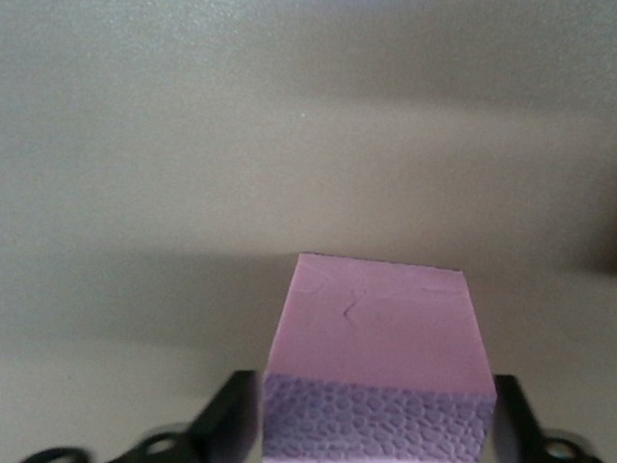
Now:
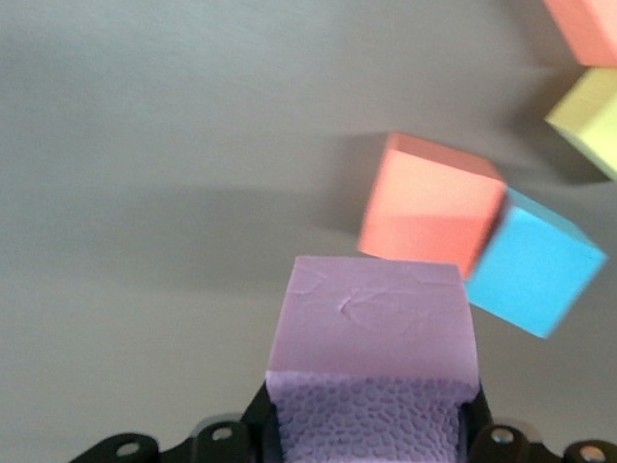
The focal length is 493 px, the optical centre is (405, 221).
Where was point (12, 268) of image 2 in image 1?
[34, 345]
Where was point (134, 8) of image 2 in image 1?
out of view
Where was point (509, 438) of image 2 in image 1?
on the gripper
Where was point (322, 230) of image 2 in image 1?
[596, 279]
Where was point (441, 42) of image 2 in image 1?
out of view
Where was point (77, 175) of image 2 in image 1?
[156, 186]
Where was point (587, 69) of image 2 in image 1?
out of view
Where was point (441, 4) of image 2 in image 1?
out of view
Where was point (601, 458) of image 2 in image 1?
on the gripper
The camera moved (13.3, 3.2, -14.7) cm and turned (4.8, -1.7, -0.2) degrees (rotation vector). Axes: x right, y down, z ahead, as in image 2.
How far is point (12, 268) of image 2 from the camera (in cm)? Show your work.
Same point in image 1: (34, 345)
Lens distortion: small
With the camera's turn undone = (34, 345) rotated by (-4.8, 1.7, 0.2) degrees = (47, 385)
Disparity in y = 385 - 268 = 117 px
Pixels from centre = 385 - 221 = 164 px
Depth = (focal length * move down - pixels from centre * move ahead) / disparity = (493 * 3.2 - 164 * (-14.7)) / 117 = (1577.6 - (-2410.8)) / 117 = 3988.4 / 117 = 34.1 cm
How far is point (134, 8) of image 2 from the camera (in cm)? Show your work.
Same point in image 1: out of view, so can't triangulate
Depth: about 28.3 cm
